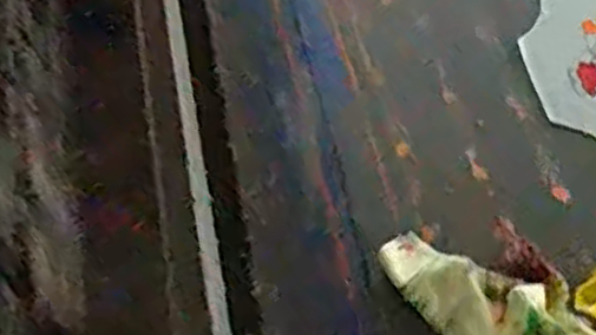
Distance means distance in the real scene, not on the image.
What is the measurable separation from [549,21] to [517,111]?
0.10 meters

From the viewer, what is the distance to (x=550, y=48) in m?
0.69

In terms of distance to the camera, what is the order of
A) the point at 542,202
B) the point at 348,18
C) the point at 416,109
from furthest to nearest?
the point at 348,18, the point at 416,109, the point at 542,202

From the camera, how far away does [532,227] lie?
606 millimetres

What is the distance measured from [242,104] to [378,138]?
12.6cm

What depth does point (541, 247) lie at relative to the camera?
0.60 metres

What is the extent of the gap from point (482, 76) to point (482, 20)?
63 mm

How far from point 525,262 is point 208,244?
9.39 inches

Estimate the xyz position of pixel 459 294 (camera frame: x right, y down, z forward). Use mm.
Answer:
(109, 86, 571)

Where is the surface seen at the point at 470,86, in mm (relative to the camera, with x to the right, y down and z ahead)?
(141, -66, 686)

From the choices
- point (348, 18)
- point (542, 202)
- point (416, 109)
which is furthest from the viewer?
point (348, 18)

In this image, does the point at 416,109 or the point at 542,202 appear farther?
the point at 416,109

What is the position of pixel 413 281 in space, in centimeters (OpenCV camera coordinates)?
(8.0, 7.9, 59.3)

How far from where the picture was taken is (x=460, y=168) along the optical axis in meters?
0.65

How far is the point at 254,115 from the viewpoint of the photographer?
0.73m

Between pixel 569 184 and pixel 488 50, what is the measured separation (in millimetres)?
148

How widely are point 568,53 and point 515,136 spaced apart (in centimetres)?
9.7

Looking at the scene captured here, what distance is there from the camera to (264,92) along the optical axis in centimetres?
74.3

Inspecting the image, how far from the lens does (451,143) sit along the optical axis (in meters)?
0.66

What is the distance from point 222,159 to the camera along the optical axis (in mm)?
709

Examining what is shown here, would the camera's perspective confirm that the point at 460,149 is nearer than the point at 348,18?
Yes

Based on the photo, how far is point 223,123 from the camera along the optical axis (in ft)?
2.42
